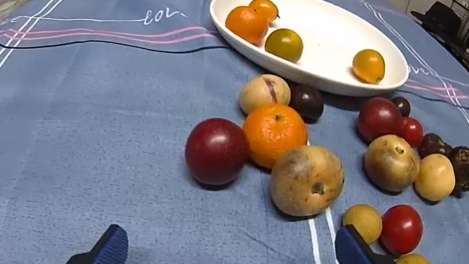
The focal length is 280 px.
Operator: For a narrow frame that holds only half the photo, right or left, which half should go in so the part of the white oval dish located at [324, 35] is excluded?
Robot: left
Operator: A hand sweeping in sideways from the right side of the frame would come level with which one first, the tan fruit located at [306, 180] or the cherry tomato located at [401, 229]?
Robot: the cherry tomato
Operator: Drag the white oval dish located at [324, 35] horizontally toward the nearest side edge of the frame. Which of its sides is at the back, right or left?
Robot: left
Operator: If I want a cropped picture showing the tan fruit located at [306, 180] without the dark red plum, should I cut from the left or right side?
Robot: left
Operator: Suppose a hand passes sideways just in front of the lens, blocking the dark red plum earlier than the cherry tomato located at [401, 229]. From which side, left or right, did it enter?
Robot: left
